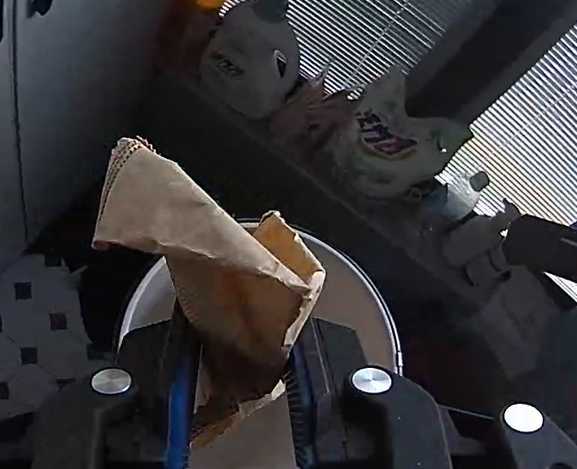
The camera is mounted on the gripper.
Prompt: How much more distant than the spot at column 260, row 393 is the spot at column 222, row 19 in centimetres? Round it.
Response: 67

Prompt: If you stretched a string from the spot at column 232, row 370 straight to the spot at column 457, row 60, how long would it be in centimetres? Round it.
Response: 75

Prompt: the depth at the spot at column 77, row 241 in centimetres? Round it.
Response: 104

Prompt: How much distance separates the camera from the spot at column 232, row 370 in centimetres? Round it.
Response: 10

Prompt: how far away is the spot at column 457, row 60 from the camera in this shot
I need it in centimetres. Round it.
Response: 73

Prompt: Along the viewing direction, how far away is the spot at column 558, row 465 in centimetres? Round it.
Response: 6

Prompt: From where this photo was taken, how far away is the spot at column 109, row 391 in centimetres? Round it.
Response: 8

